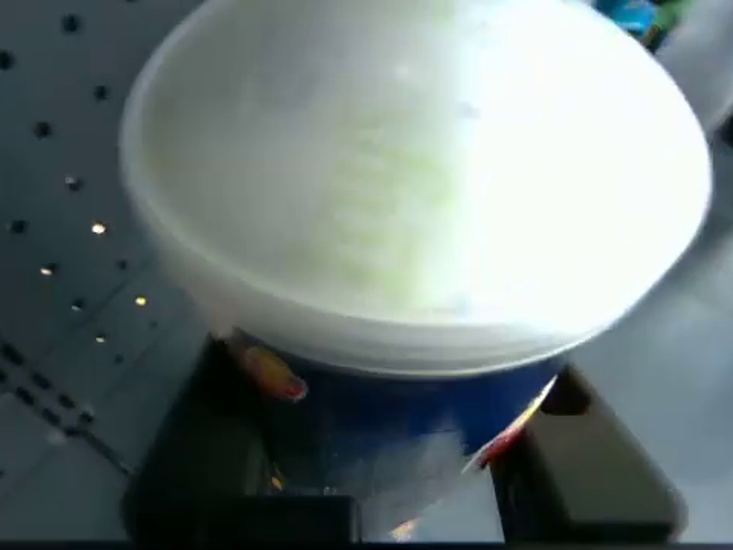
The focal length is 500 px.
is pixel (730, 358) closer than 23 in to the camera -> Yes.
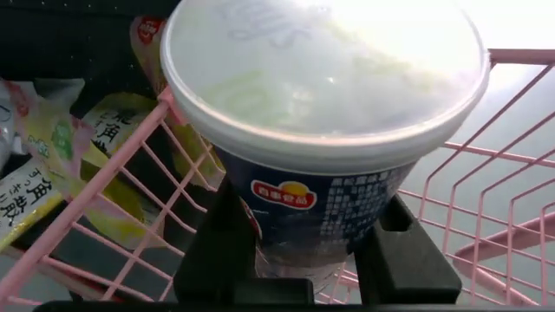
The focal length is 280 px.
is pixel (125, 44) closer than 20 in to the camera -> Yes.
